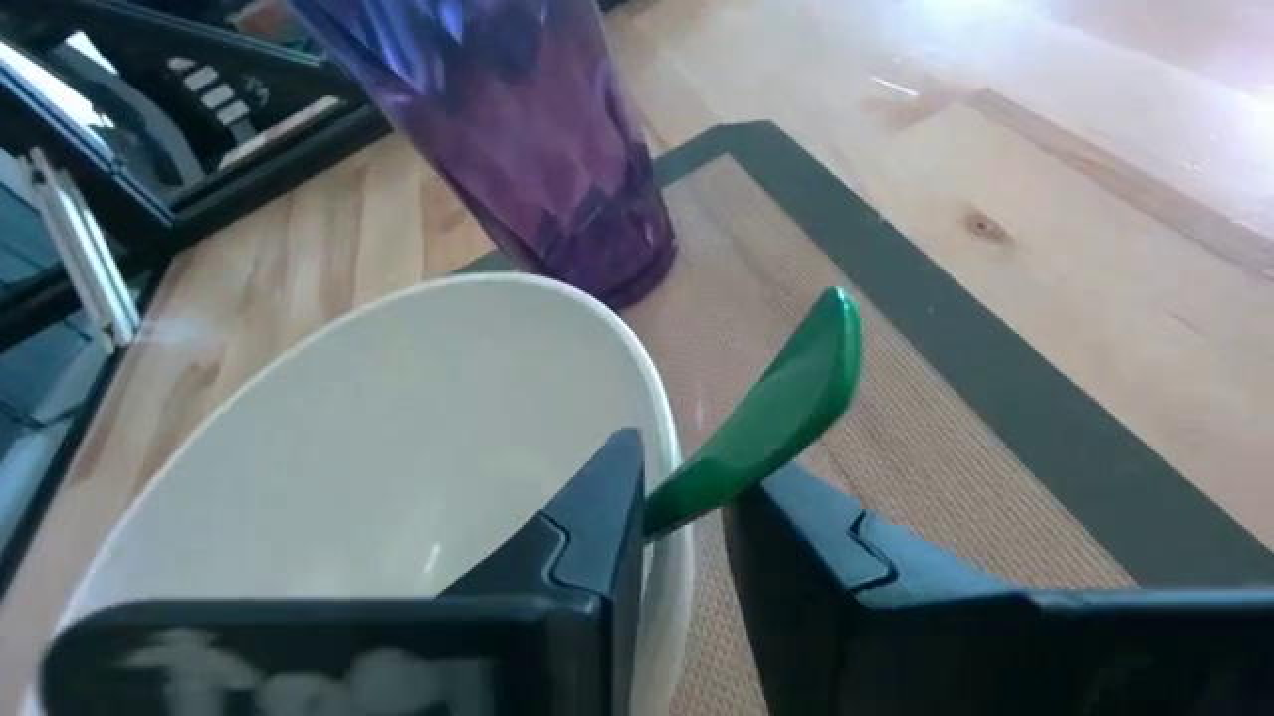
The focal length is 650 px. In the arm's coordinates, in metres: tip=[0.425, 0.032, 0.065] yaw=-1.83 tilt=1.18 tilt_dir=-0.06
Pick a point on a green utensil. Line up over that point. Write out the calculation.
Green utensil: pixel (785, 406)
Going straight down, the gripper lands at: (807, 622)
Offset right in the image ≈ 0.021 m (measured parallel to the ground, though from here the point appears left of the landing spot)
Offset up in the image ≈ -0.016 m (measured parallel to the ground, though from here the point appears above the landing spot)
Image right, in the arm's axes = (cos(yaw), sin(yaw)) = (cos(-1.83), sin(-1.83)) = (-0.256, -0.967)
Image up, in the arm's axes = (-sin(yaw), cos(yaw)) = (0.967, -0.256)
Move = offset right · image right + offset up · image up = 0.021 · (-0.256, -0.967) + (-0.016) · (0.967, -0.256) = (-0.021, -0.016) m
Goal = tip + move = (0.425, 0.032) + (-0.021, -0.016) = (0.404, 0.016) m
Distance to move = √((-0.021)² + (-0.016)²) = 0.026 m
Lined up before the move (within 0.02 m)? 0.026 ≥ 0.02, so no
